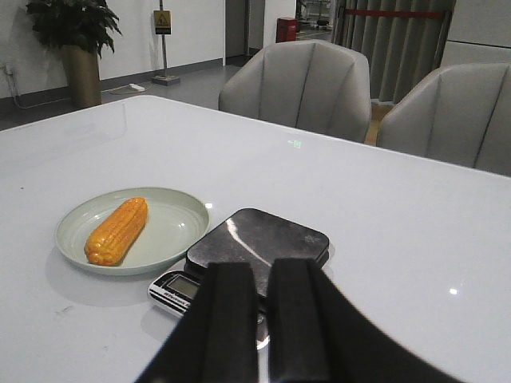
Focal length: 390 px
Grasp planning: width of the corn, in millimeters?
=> 45
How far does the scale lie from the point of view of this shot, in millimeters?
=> 489
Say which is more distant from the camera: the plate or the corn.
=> plate
